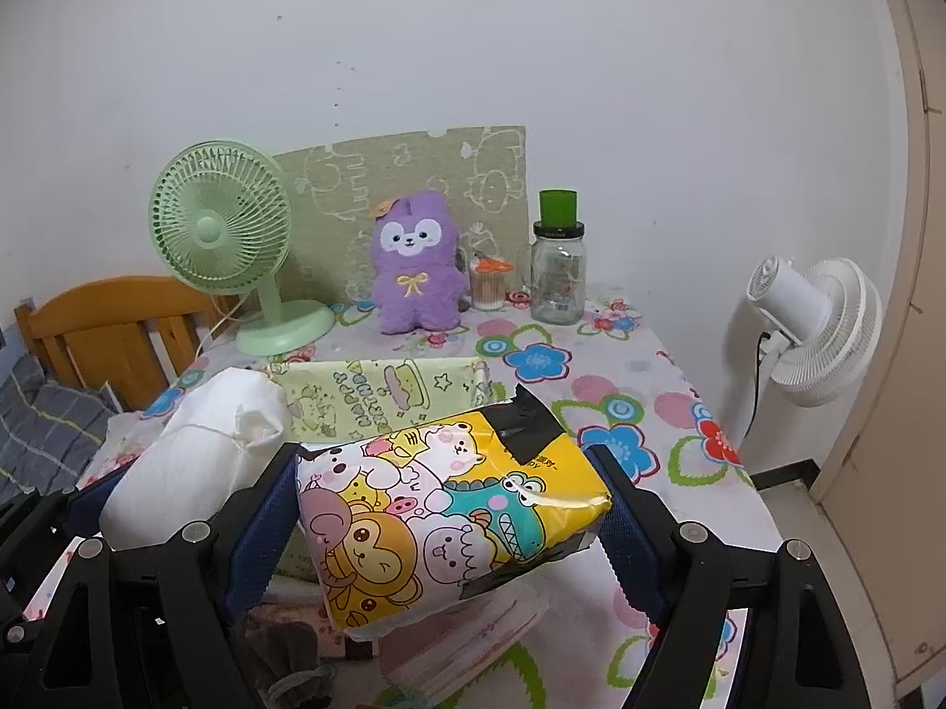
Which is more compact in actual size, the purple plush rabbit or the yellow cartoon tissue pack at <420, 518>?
The yellow cartoon tissue pack
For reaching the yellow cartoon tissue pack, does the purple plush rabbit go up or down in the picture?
Down
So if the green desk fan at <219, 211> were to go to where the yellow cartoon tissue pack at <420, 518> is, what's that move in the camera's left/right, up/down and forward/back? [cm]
27.3 cm to the right, 20.3 cm down, 34.1 cm back
